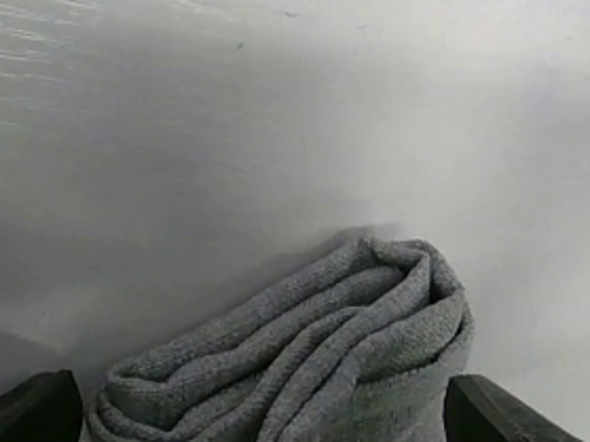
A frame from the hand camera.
Input: What's the length of the vector from the surface at [506, 3] to the surface at [187, 34]?
Output: About 8.3 cm, straight-line.
Input: Estimate the extra distance from the camera to the surface at [521, 189] compared with the surface at [187, 34].
Output: The surface at [521, 189] is farther by 8.3 cm.
Input: In this picture, how far from the camera is the surface at [94, 85]?
Output: The depth is 13.2 cm.
Input: Please identify which of the surface at [72, 407] and the surface at [318, 189] is nearest the camera.
Output: The surface at [72, 407] is closest.
Input: Guess how far the surface at [371, 297] is from the lens.
Output: I'd say 18.3 cm.
Input: In this picture, how far from the camera is the surface at [506, 3]?
Output: I'd estimate 18.9 cm.
Input: Next, the distance between the surface at [72, 407] and the surface at [521, 189].
Output: Around 13.2 cm.
Input: Using depth, how far is the surface at [318, 189] from the surface at [371, 297]?
Output: My estimate is 2.8 cm.
